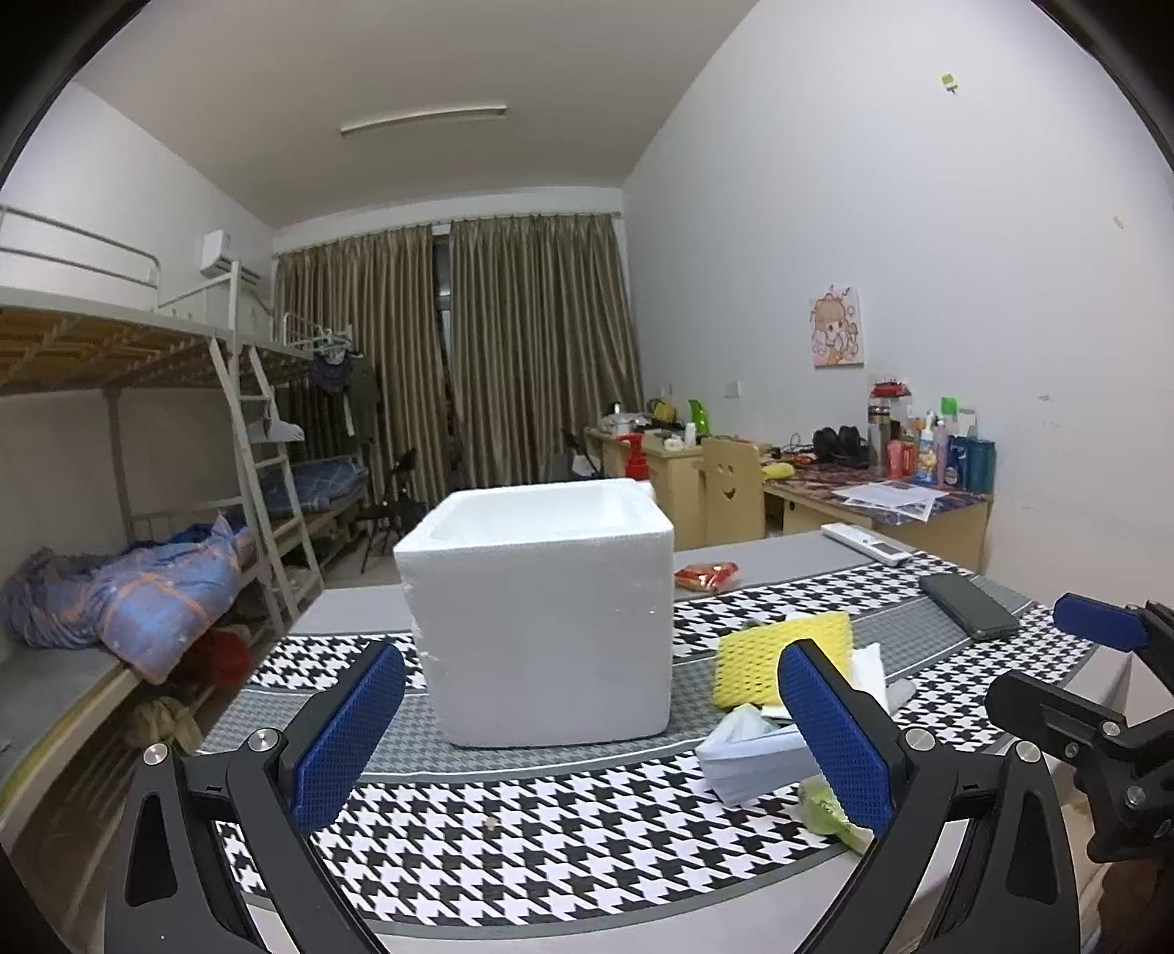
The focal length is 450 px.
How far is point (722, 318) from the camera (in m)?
2.37
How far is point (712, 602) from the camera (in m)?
0.52
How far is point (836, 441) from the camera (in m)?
1.37
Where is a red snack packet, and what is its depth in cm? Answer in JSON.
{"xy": [703, 577], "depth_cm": 54.8}
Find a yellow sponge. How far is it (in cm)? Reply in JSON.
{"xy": [748, 657], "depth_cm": 32.7}
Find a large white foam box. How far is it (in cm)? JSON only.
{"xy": [540, 594], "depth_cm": 27.0}
